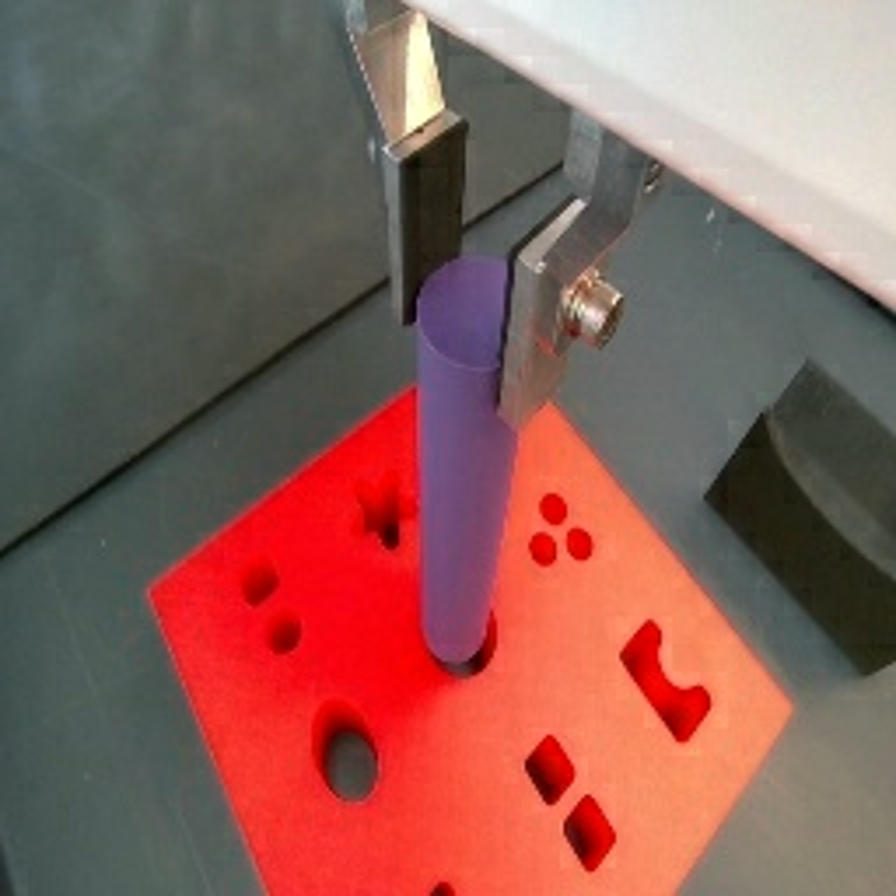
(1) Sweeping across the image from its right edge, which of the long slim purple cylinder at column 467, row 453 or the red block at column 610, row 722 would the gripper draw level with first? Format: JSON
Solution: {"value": "the red block"}
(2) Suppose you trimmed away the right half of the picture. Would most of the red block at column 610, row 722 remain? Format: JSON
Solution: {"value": "no"}
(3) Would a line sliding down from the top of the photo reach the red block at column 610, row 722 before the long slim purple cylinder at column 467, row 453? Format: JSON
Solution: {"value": "no"}
